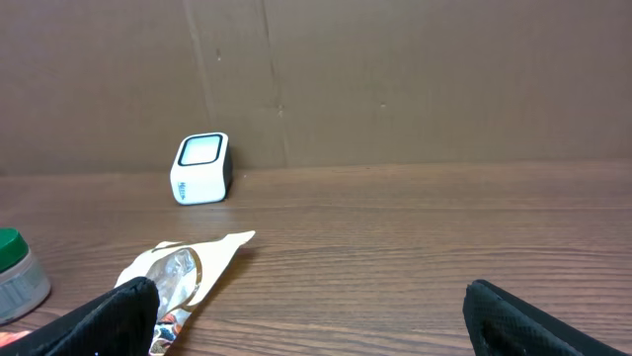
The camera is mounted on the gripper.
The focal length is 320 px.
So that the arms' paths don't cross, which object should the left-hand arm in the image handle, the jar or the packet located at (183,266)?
the jar
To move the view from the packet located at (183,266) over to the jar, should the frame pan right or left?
left
